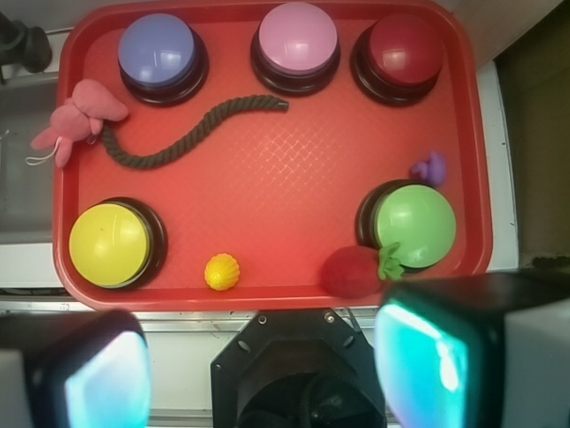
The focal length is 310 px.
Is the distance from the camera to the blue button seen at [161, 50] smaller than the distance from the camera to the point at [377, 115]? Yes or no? yes
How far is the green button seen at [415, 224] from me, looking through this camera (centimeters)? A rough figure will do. 27
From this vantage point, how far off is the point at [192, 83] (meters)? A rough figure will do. 0.29
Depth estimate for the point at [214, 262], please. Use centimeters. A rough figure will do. 27
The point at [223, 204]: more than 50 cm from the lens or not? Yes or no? no
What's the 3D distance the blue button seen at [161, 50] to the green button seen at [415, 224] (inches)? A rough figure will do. 11
